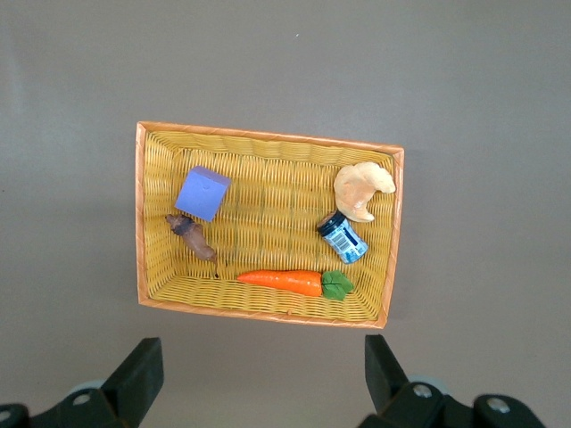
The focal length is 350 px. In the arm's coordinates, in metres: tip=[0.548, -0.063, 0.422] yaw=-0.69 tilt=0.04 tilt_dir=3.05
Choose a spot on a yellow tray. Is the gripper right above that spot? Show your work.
Yellow tray: pixel (268, 135)
Going straight down, the gripper lands at: (287, 216)
Gap right in the image ≈ -0.023 m
Gap up in the image ≈ 0.126 m
Image right, in the arm's axes = (cos(yaw), sin(yaw)) = (cos(-0.69), sin(-0.69)) = (0.771, -0.637)
Image up, in the arm's axes = (-sin(yaw), cos(yaw)) = (0.637, 0.771)
Move = gap right * image right + gap up * image up = -0.023 * (0.771, -0.637) + 0.126 * (0.637, 0.771) = (0.063, 0.112) m
Goal = tip + move = (0.548, -0.063) + (0.063, 0.112) = (0.611, 0.049) m
Distance to move = sqrt(0.063^2 + 0.112^2) = 0.129 m
Lined up (within 0.02 m)? 0.129 >= 0.02, so no
